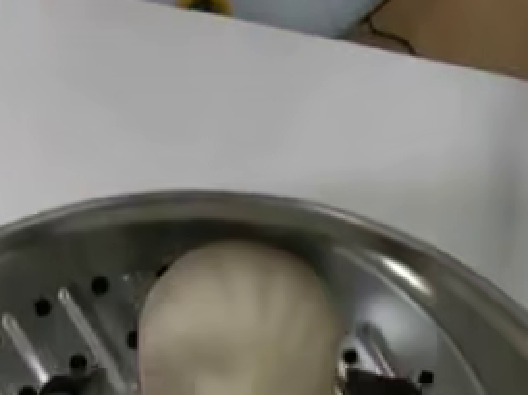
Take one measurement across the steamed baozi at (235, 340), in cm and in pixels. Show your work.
Real size ≈ 7.2 cm
Edge pixels: (137, 340), (342, 340)
Size in the image = 342 − 137 = 205 px
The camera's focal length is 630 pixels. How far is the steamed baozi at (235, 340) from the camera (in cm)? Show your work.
Depth = focal length × real size / size in the image = 630 × 7.2 / 205 = 22.1 cm
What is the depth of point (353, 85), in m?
0.401
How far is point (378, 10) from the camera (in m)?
1.142
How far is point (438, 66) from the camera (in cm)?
40.6
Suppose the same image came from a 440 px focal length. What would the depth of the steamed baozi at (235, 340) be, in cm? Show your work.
Depth = focal length × real size / size in the image = 440 × 7.2 / 205 = 15.5 cm
